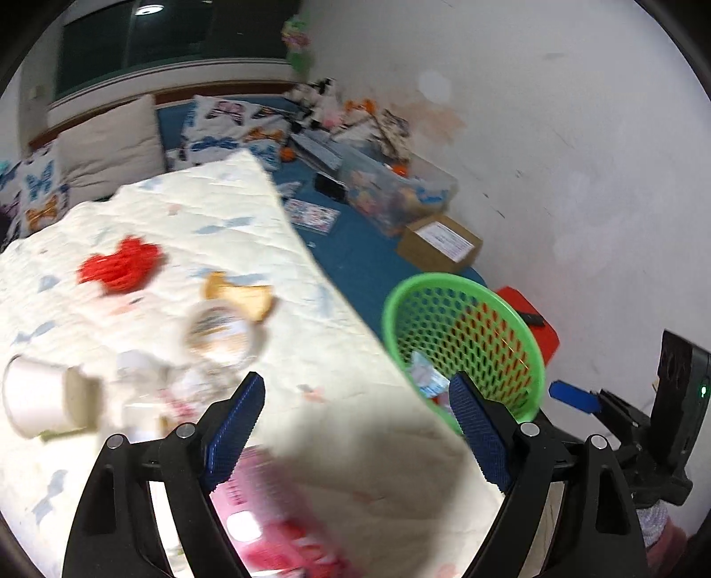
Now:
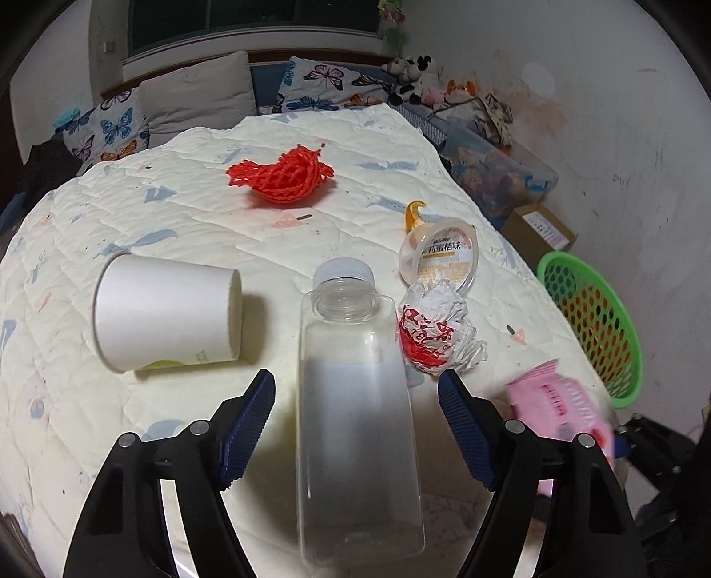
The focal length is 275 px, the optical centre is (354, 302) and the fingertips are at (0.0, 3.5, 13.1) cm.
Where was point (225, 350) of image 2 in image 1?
[69, 424]
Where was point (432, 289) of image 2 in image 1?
[188, 372]
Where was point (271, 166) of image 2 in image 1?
[107, 260]
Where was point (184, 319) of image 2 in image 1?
[45, 405]
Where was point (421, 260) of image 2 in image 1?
[199, 338]
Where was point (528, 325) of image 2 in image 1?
[330, 381]
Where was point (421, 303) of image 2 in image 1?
[175, 386]
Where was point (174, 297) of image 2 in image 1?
[38, 391]
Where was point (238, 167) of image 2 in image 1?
[88, 263]
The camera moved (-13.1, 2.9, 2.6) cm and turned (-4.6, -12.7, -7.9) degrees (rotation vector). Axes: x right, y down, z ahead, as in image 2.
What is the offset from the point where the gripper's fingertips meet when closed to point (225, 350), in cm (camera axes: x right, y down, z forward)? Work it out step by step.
Same point in image 1: (69, 424)
Lens distortion: too large to triangulate
Depth: about 12.8 cm
Right of the camera: about -6.6 cm
Down from the camera: about 2.5 cm
Offset = (right, down, depth) - fingertips = (-6.6, 2.5, 12.8) - (0.0, 3.5, 13.1) = (-6.6, -1.0, -0.3) cm
Between the fingers? no
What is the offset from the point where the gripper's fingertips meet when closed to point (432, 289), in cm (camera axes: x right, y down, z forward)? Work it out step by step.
Same point in image 1: (188, 372)
Lens distortion: too large to triangulate
Depth: about 15.8 cm
Right of the camera = (x - centre x) * depth / focal length = (432 - 354) * 15.8 / 275 = 4.5 cm
Down from the camera = (y - centre y) * depth / focal length = (289 - 302) * 15.8 / 275 = -0.7 cm
Offset = (right, down, depth) - fingertips = (4.5, -0.7, 15.8) - (0.0, 3.5, 13.1) = (4.5, -4.2, 2.7) cm
Between the fingers? no
